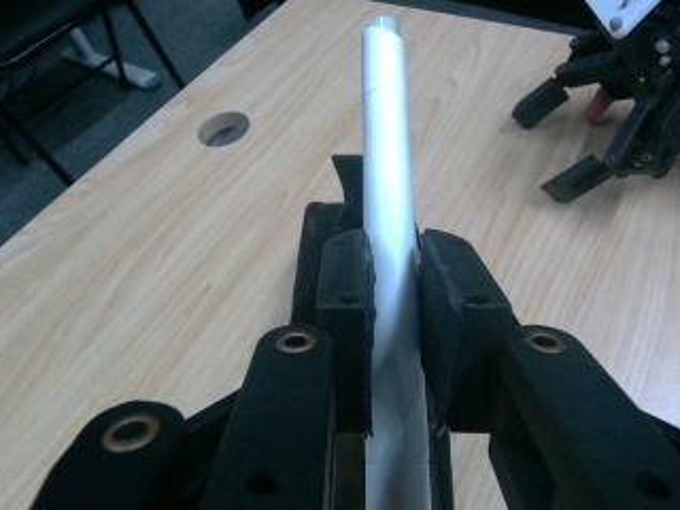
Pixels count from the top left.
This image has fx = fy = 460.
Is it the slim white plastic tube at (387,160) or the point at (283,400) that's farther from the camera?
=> The slim white plastic tube at (387,160).
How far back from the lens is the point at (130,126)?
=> Approximately 147 centimetres.
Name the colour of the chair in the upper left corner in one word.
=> Black
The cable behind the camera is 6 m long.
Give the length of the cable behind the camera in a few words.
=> 6 m
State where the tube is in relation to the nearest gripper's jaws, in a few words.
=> Between the jaws
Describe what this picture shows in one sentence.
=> A black robot gripper holds a slim white tube over a light wooden table, with another black gripper at the upper right and a chair at the upper left.
